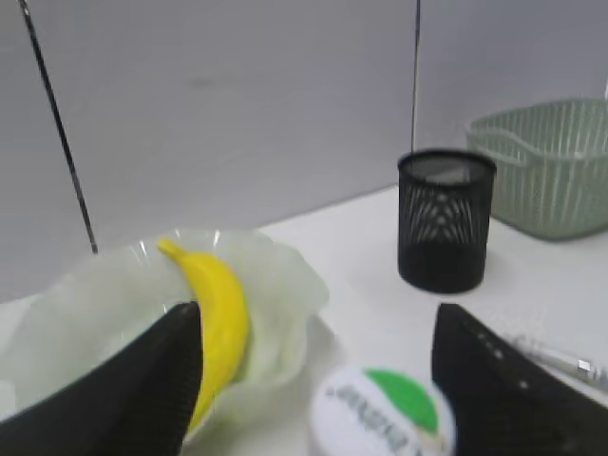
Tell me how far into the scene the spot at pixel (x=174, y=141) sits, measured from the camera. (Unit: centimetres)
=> Maybe 46.1 centimetres.
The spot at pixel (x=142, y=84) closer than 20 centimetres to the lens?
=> No
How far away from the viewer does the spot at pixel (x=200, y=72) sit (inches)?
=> Somewhere near 17.7 inches.
